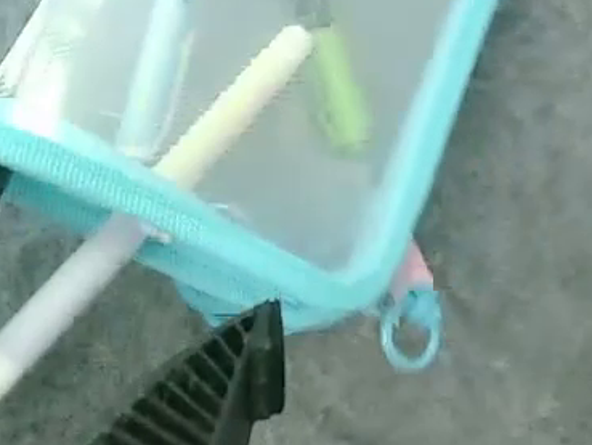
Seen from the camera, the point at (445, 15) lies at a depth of 25.2 cm.
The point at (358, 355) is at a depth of 28.0 cm.
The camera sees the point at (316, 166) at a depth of 23.1 cm.
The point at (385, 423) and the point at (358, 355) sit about 2.8 cm from each other.
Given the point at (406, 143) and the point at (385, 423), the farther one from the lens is the point at (385, 423).
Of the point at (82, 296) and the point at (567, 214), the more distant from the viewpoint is the point at (567, 214).
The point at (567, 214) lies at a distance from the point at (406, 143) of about 9.4 cm.
